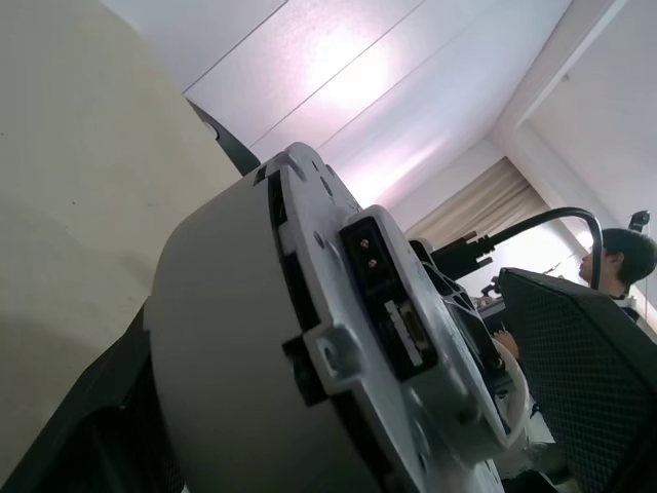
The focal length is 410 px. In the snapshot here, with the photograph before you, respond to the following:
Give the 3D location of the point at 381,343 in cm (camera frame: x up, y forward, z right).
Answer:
(-1.6, 6.7, 0.9)

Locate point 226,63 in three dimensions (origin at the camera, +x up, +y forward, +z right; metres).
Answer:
(0.400, 0.863, -0.217)

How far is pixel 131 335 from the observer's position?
0.071 m

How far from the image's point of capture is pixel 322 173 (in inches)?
3.78

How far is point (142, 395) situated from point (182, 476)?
0.015 m

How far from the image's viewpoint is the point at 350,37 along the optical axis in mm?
1021

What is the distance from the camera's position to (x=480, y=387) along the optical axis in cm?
6.7

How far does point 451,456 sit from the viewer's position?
0.066 m

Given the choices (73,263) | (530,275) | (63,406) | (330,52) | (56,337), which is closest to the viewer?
(63,406)

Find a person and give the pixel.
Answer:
(620,257)

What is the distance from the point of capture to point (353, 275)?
72mm

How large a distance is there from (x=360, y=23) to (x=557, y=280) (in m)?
1.076

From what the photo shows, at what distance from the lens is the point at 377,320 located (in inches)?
2.68

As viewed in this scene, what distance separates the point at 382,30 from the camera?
107.0 cm

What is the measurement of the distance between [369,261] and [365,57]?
1.179 m

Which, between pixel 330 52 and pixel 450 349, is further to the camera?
pixel 330 52

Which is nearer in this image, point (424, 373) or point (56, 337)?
point (424, 373)

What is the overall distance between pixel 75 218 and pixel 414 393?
8.25 inches
